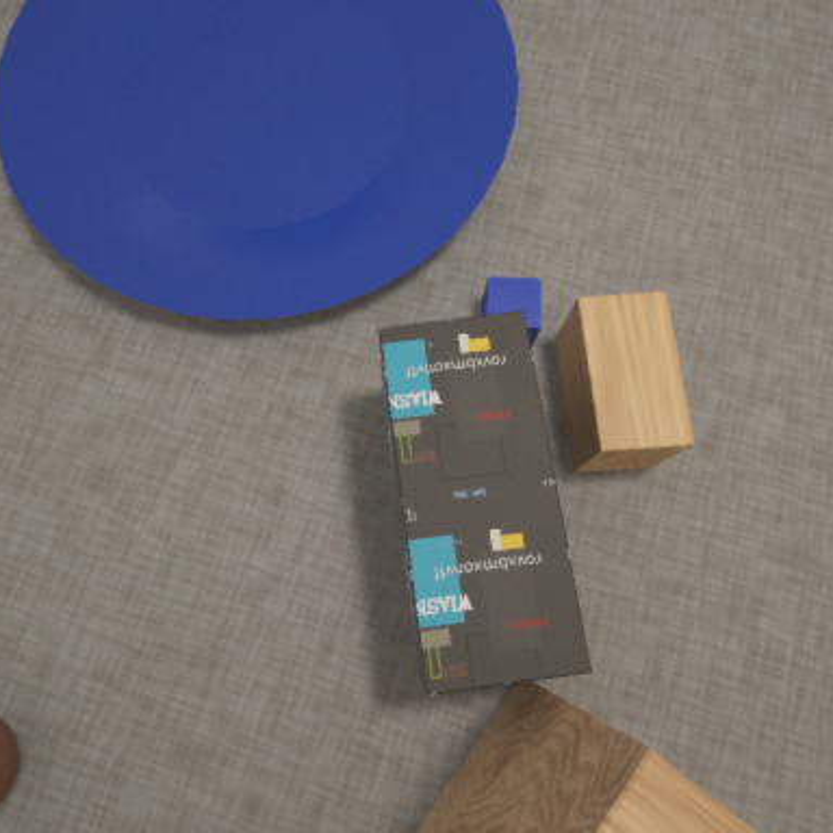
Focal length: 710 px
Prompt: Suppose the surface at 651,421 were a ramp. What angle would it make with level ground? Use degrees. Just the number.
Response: 0

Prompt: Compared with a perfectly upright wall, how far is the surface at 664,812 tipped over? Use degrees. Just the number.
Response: 90

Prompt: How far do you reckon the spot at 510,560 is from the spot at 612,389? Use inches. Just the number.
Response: 4

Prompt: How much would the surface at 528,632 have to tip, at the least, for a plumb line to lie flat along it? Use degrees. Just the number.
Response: 90

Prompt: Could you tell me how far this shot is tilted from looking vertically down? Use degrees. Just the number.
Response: 15

